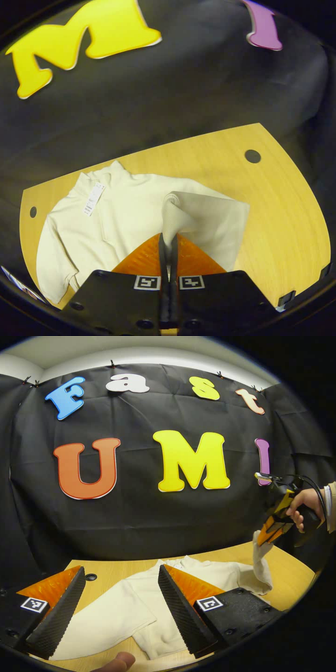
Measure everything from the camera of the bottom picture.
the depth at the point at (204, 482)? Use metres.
0.630 metres
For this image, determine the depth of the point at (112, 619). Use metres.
0.265 metres
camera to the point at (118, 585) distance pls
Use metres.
0.420 metres
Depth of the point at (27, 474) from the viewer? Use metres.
0.447 metres
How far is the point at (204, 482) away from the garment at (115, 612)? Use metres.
0.622 metres
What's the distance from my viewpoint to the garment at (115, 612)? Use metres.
0.295 metres
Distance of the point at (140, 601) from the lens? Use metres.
0.348 metres
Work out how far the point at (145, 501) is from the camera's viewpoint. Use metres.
0.602 metres
